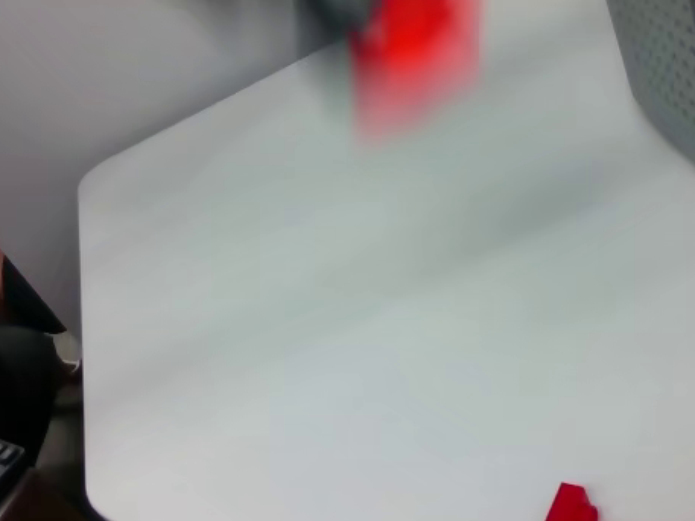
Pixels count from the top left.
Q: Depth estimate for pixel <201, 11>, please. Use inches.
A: 29.4
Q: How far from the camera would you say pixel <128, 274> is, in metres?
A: 0.615
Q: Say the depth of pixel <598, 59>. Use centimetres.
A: 57.2
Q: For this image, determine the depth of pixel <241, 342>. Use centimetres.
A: 50.5
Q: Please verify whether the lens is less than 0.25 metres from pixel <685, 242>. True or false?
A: False
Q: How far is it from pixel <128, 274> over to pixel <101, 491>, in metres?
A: 0.188
